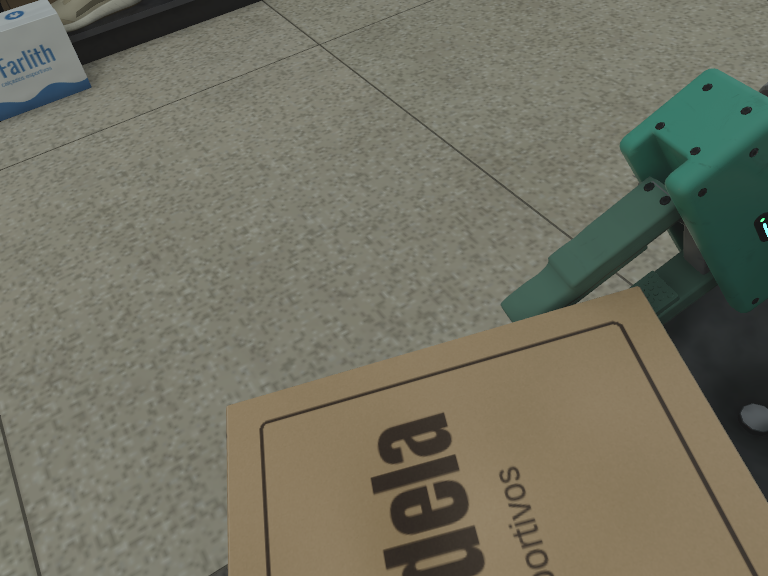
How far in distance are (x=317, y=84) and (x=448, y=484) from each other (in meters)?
1.52

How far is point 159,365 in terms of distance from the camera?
1115 millimetres

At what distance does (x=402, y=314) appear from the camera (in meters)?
1.13

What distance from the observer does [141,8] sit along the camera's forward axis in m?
1.87

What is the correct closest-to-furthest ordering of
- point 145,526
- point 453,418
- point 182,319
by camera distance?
point 453,418
point 145,526
point 182,319

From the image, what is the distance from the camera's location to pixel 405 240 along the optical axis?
49.43 inches

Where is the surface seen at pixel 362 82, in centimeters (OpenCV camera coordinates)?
(-5.2, -49.5, 165.2)

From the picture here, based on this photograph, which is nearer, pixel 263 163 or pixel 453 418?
pixel 453 418

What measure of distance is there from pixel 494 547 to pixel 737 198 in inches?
6.96

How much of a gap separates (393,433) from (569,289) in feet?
0.34

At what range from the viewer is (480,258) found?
1.20 meters

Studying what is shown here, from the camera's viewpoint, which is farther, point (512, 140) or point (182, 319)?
point (512, 140)

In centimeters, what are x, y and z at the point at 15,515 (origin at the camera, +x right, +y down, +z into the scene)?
(-51.4, 31.7, 95.7)

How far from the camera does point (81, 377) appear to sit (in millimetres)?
1115

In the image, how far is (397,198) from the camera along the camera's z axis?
4.396 ft

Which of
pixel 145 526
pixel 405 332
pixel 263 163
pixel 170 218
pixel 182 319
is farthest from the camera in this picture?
pixel 263 163

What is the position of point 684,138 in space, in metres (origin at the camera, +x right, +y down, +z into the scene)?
(0.127, -0.063, 0.289)

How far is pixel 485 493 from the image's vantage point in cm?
26.6

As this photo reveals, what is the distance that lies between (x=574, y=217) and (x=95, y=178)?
1013 mm

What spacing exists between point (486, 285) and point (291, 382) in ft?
1.19

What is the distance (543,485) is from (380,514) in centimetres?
6.4

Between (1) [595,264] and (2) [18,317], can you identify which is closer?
(1) [595,264]

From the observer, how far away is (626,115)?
4.743ft
